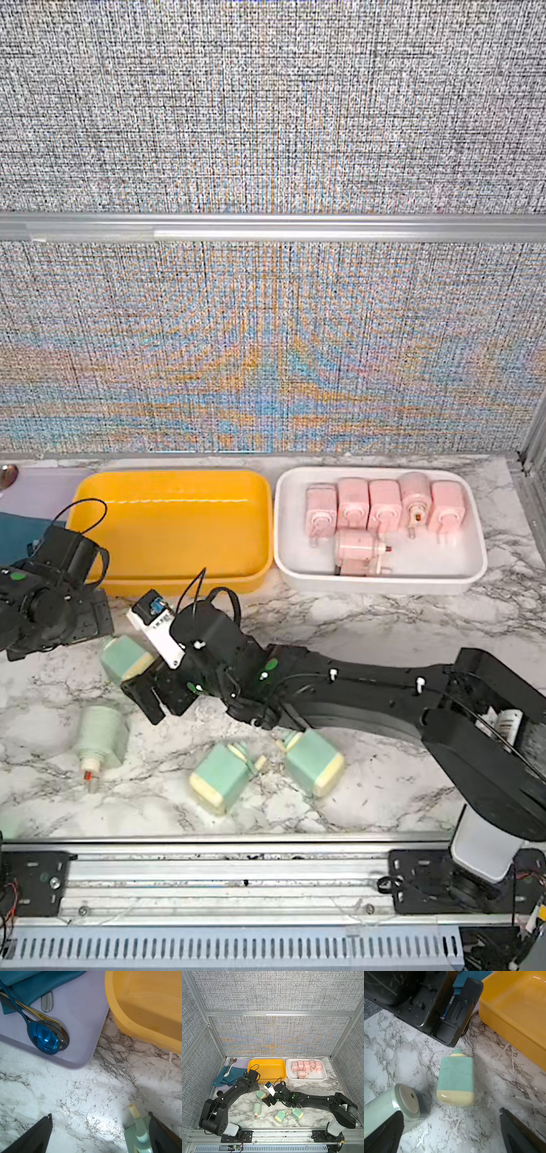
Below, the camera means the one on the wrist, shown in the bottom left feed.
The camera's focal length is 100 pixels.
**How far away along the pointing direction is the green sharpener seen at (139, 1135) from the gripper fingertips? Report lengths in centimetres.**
0.8 centimetres more.

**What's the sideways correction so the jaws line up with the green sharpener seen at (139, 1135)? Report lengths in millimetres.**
It comes to 49 millimetres to the right.

